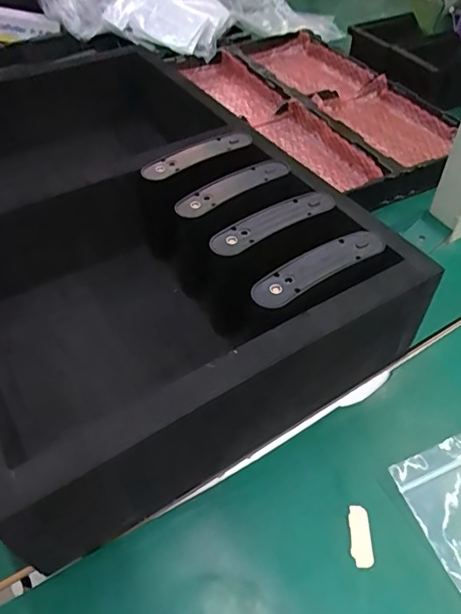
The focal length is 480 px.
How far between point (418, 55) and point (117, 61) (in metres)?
0.465

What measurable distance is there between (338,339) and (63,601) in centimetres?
26.5

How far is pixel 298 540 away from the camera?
0.361 m

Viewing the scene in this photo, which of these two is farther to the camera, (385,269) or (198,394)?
(385,269)

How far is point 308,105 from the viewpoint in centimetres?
71.3

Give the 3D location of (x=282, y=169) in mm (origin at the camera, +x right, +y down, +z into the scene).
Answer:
(50, -133, 466)

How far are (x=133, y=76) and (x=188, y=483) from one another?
1.948 feet

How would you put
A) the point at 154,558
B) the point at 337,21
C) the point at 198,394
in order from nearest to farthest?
the point at 198,394 < the point at 154,558 < the point at 337,21

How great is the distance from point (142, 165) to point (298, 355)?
256 mm

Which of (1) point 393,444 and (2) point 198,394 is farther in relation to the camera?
(1) point 393,444

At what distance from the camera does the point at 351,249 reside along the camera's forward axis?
15.40 inches

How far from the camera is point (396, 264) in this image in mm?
388

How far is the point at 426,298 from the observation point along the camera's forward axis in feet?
1.337

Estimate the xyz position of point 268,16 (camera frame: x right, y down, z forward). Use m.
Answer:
(0.075, -0.570, 0.950)

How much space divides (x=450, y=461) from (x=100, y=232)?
393 millimetres

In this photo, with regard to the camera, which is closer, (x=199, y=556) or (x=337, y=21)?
(x=199, y=556)

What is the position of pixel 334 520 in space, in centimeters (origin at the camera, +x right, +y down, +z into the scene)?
(7.9, 16.3, 36.9)

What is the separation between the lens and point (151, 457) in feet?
1.019

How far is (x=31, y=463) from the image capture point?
279 millimetres

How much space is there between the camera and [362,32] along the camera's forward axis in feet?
2.621

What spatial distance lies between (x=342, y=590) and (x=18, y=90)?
0.644 m

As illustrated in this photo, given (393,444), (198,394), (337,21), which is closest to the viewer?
(198,394)

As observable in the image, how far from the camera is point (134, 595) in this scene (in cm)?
33.2
